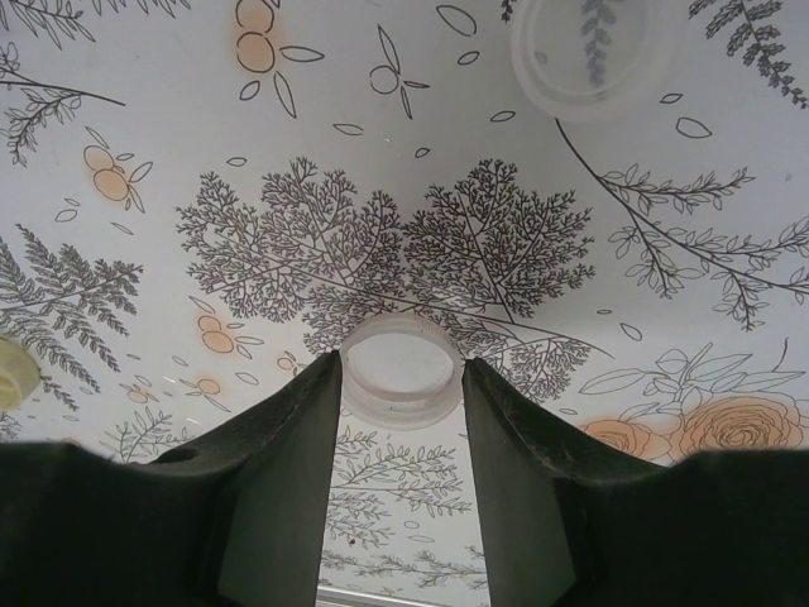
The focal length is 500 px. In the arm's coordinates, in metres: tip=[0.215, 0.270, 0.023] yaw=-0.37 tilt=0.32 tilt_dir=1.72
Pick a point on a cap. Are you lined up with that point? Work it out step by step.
Cap: pixel (402, 369)
Where the gripper would land: (408, 338)
Error right in the picture ≈ -0.002 m
Error up in the picture ≈ -0.014 m
Picture right, in the arm's axes = (cos(yaw), sin(yaw)) = (cos(-0.37), sin(-0.37)) = (0.932, -0.362)
Picture up, in the arm's axes = (-sin(yaw), cos(yaw)) = (0.362, 0.932)
Move = error right × picture right + error up × picture up = -0.002 × (0.932, -0.362) + (-0.014) × (0.362, 0.932) = (-0.007, -0.012) m
Target = tip + move = (0.215, 0.270) + (-0.007, -0.012) = (0.208, 0.258) m
Length of the move = √((-0.007)² + (-0.012)²) = 0.014 m
Lined up (within 0.02 m)? 0.014 < 0.02, so yes
